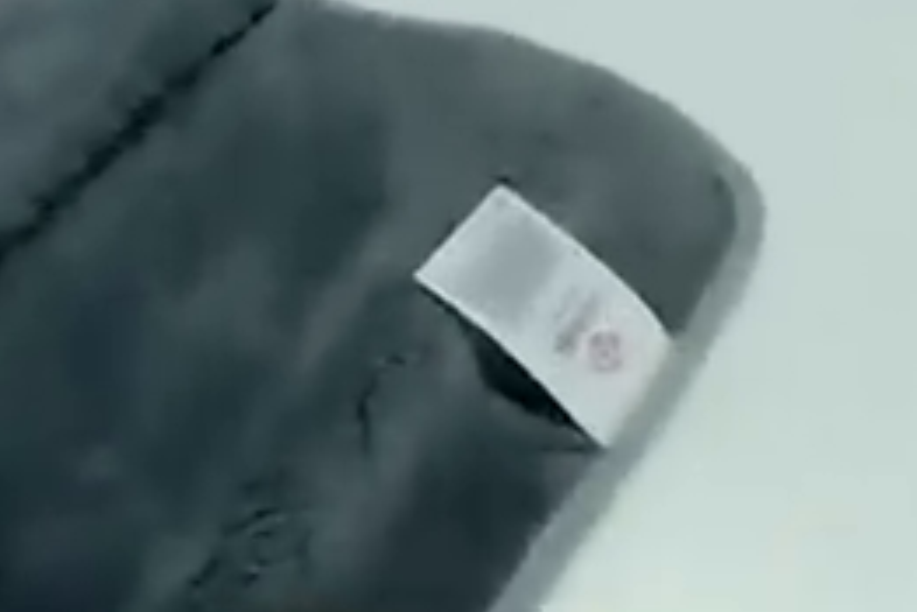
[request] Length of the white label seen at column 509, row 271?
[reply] 5.3 centimeters
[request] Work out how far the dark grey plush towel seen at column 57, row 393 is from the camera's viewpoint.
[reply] 15.6 centimeters
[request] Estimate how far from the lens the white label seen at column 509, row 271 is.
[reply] 15.7 centimeters
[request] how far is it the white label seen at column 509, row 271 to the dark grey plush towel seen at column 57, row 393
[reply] 10.7 centimeters
